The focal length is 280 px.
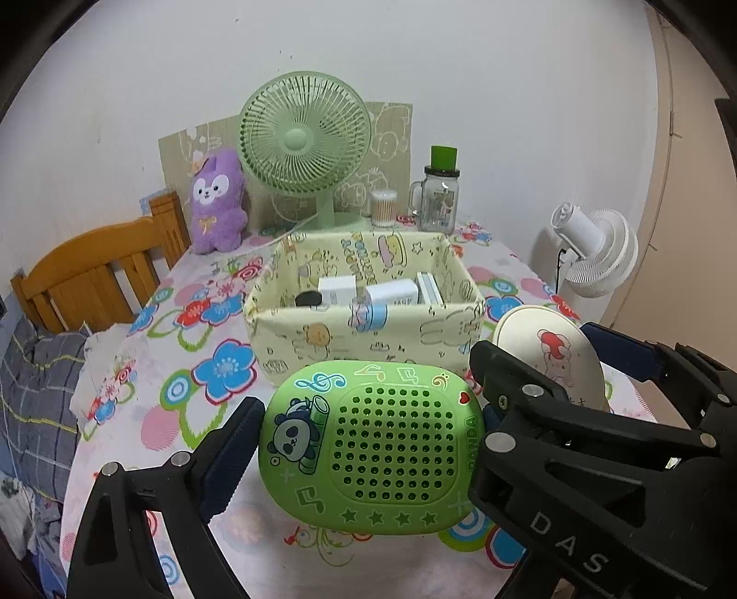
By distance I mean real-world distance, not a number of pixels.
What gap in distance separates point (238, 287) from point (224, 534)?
355mm

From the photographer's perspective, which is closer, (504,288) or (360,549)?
(360,549)

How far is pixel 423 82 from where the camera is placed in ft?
1.50

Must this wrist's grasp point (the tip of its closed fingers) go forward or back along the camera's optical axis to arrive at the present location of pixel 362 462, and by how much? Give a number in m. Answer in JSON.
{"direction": "back", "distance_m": 0.035}

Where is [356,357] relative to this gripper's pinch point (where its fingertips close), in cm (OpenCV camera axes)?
(-1.2, -0.5, 10.3)

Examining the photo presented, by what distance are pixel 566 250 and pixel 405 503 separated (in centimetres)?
80.7

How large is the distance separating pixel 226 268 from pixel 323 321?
14.33 inches

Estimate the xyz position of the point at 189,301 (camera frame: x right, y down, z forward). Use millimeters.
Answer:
(-294, -33, 390)

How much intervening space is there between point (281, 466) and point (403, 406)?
53mm

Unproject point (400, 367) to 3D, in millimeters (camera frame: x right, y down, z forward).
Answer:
(13, 20, 120)

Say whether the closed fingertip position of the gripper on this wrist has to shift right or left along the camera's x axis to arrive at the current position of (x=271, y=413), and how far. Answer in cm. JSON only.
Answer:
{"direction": "left", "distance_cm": 4.1}

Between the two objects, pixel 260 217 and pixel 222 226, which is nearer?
pixel 222 226

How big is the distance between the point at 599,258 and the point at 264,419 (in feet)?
2.75

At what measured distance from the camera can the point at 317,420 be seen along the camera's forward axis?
10.5 cm

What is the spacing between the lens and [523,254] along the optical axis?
2.633 feet

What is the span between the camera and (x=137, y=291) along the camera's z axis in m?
0.60

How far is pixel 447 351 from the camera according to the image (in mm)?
236

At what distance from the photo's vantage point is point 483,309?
21.1 centimetres

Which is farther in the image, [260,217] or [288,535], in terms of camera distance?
[260,217]

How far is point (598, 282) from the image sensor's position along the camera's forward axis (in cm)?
57.1

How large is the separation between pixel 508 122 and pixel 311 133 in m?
0.54

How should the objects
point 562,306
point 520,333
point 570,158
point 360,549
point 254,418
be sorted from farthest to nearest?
point 570,158
point 562,306
point 360,549
point 520,333
point 254,418

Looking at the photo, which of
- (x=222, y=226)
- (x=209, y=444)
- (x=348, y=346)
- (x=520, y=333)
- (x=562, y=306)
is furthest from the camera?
(x=222, y=226)

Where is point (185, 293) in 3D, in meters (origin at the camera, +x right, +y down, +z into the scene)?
(-0.317, -0.048, 0.408)

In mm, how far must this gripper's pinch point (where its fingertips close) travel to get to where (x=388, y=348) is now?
100

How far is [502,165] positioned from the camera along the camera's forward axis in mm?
613

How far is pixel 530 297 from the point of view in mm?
389
